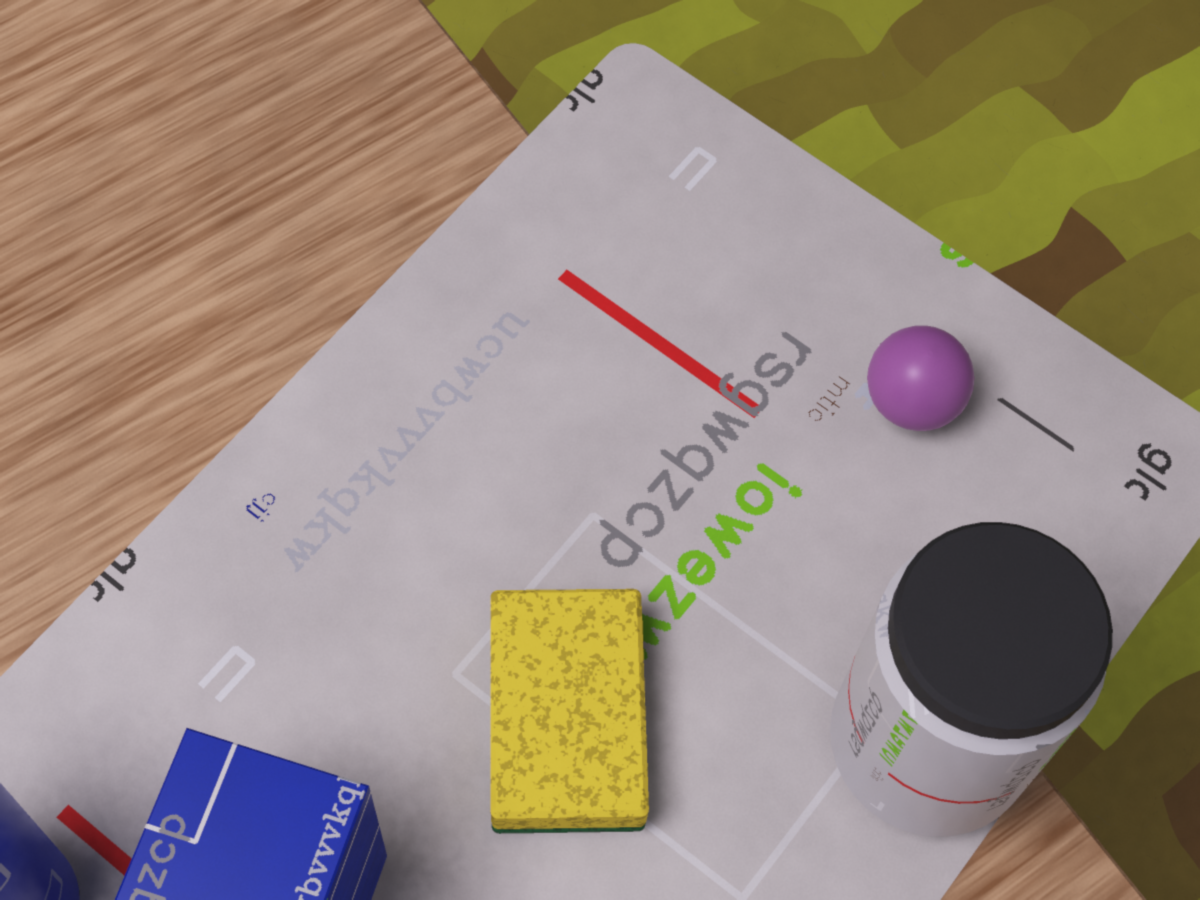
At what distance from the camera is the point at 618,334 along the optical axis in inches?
32.87

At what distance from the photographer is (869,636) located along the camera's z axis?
2.218 ft

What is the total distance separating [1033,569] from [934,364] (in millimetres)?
153

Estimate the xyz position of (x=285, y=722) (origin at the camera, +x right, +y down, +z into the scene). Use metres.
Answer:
(-0.120, 0.104, 0.759)

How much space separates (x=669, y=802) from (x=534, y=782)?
0.186ft

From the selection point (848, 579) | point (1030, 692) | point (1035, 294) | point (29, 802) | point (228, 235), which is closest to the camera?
point (1030, 692)

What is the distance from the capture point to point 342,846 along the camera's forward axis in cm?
64.1

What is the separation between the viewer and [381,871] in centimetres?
73.5

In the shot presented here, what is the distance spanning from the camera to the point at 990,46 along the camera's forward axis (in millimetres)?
1737

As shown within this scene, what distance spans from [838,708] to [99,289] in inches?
13.92

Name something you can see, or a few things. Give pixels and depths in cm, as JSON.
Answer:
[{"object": "jar", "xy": [970, 677], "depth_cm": 63.6}]

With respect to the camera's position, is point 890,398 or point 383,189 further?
point 383,189

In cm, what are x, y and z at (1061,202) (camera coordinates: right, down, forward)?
(38.7, -20.7, 167.1)

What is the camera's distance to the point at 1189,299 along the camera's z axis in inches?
64.41

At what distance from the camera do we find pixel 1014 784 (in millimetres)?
689

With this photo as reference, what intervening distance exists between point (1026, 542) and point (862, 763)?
0.11 meters

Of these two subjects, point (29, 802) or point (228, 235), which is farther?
point (228, 235)

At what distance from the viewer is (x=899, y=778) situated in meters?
0.70
